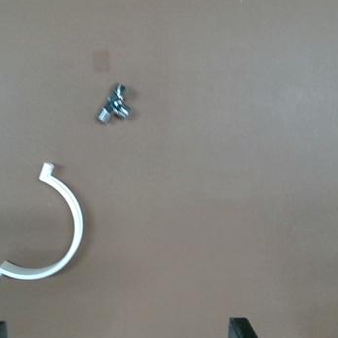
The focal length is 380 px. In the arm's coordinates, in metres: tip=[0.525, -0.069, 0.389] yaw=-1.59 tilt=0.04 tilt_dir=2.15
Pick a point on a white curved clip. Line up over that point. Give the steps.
White curved clip: at (78, 226)
Going straight down, the gripper lands at: (146, 198)
Error right in the image ≈ -0.100 m
Error up in the image ≈ -0.037 m
Image right, in the arm's axes = (cos(yaw), sin(yaw)) = (cos(-1.59), sin(-1.59)) = (-0.019, -1.000)
Image up, in the arm's axes = (-sin(yaw), cos(yaw)) = (1.000, -0.019)
Move = error right × image right + error up × image up = -0.100 × (-0.019, -1.000) + (-0.037) × (1.000, -0.019) = (-0.035, 0.101) m
Target = tip + move = (0.525, -0.069) + (-0.035, 0.101) = (0.490, 0.032) m
Length of the move = √((-0.035)² + 0.101²) = 0.107 m
Lined up already (within 0.02 m)? 0.107 ≥ 0.02, so no
